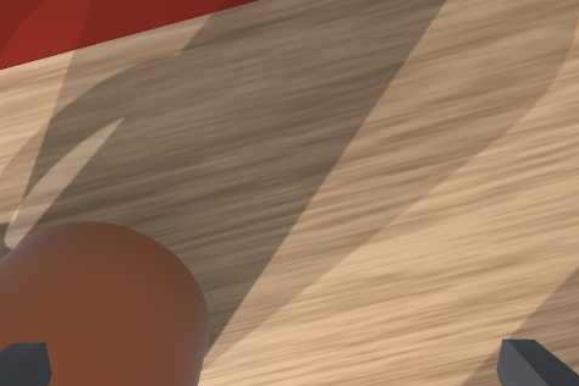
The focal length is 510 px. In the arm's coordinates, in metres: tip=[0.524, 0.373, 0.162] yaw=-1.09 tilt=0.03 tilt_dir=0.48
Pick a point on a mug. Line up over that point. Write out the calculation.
Mug: at (91, 325)
Spot straight below the gripper: (276, 205)
Offset right in the picture ≈ -0.045 m
Offset up in the picture ≈ -0.011 m
Picture right, in the arm's axes = (cos(yaw), sin(yaw)) = (cos(-1.09), sin(-1.09)) = (0.462, -0.887)
Picture up, in the arm's axes = (-sin(yaw), cos(yaw)) = (0.887, 0.462)
Move = offset right · picture right + offset up · picture up = -0.045 · (0.462, -0.887) + (-0.011) · (0.887, 0.462) = (-0.031, 0.035) m
New position = tip + move = (0.524, 0.373) + (-0.031, 0.035) = (0.493, 0.408) m
Distance to move = √((-0.031)² + 0.035²) = 0.047 m
Lined up before moving (within 0.02 m)? 0.047 ≥ 0.02, so no
